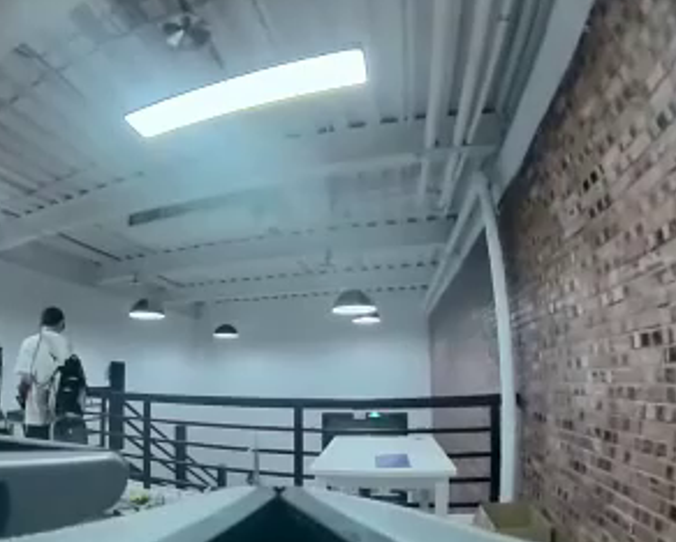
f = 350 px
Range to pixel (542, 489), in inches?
Around 67.0 in

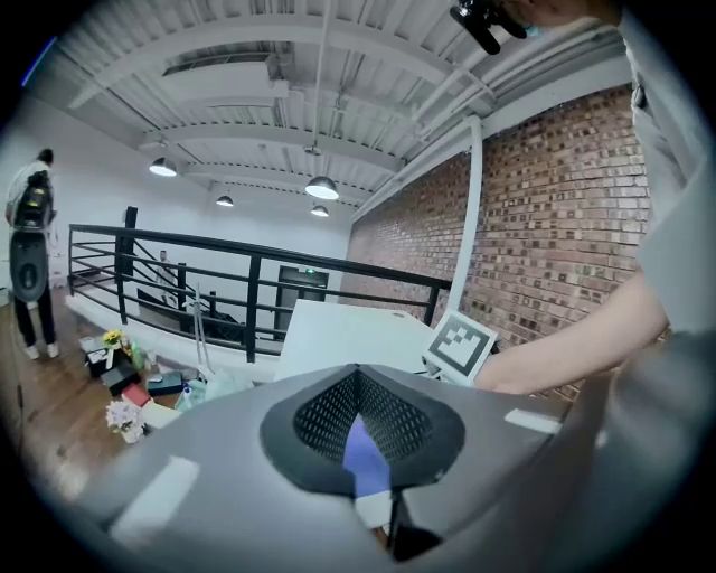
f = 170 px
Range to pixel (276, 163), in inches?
Around 132.3 in

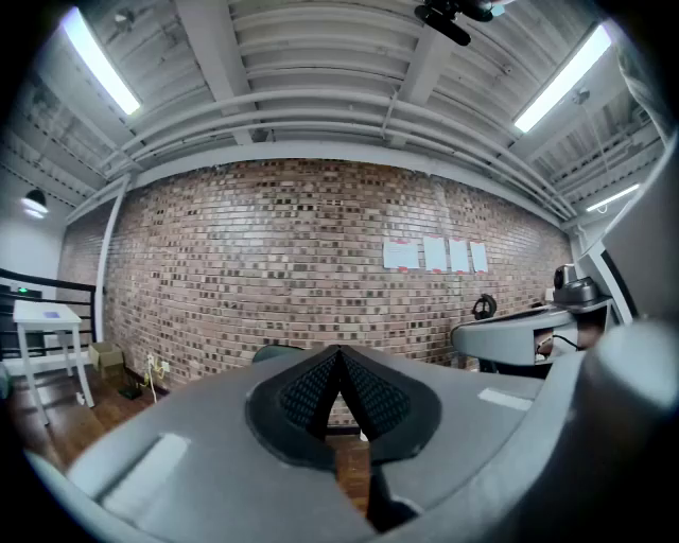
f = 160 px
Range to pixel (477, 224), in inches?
Around 54.6 in

